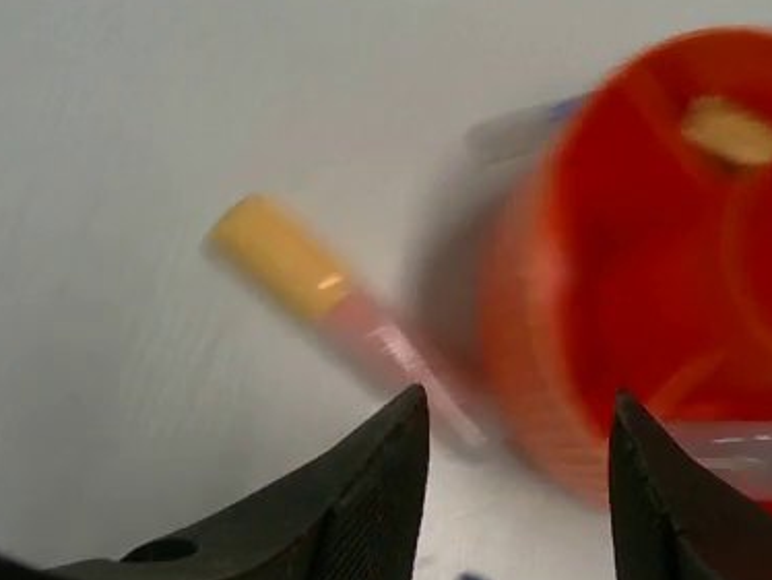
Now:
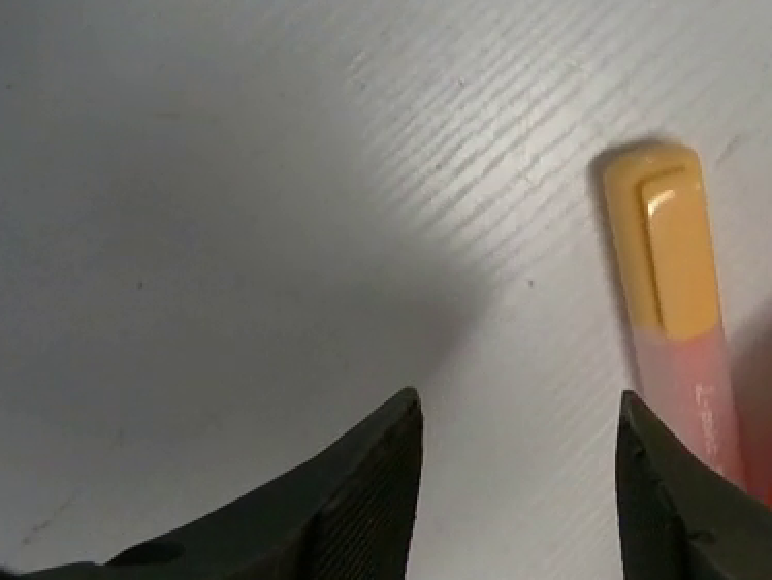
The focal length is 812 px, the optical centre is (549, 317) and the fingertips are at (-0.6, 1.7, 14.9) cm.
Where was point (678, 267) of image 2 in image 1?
[288, 262]
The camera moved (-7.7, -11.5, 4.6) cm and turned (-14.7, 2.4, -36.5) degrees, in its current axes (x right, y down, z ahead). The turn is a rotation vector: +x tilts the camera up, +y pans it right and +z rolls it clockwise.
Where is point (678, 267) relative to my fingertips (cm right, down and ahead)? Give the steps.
In image 1: (288, 262)
Lens distortion: small
Without the rotation = (288, 262) rotated by (14.7, -2.4, 36.5) degrees = (391, -117)
Disparity in y = -117 - 267 = -384 px
Pixels from centre = -117 - 317 = -434 px
Depth = (focal length * move down - pixels from centre * move ahead) / disparity = (812 * (-11.5) - (-434) * 4.6) / (-384) = (-9338 - (-1996.4)) / (-384) = -7341.6 / (-384) = 19.1 cm
Right of the camera = (x - centre x) * depth / focal length = (678 - 549) * 19.1 / 812 = 3.0 cm
Down from the camera = (y - centre y) * depth / focal length = (267 - 317) * 19.1 / 812 = -1.2 cm
From the fingertips = (right, down, depth) - fingertips = (3.0, -1.2, 19.1) - (-0.6, 1.7, 14.9) = (3.6, -2.9, 4.2) cm
Between the fingers? no
